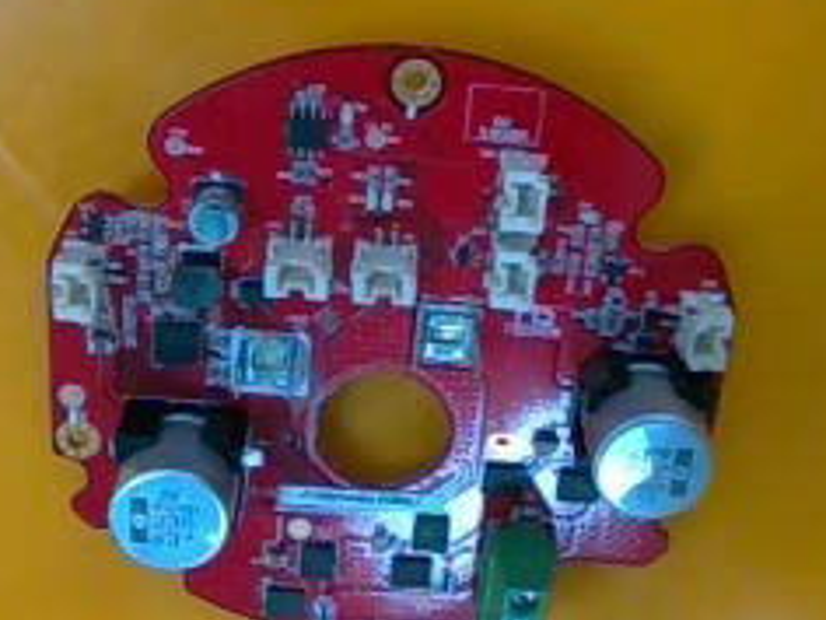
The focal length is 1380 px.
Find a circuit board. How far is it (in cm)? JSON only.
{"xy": [386, 345], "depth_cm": 18.4}
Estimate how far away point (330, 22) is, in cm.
18.2
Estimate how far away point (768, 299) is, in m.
0.195
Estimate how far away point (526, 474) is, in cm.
19.3
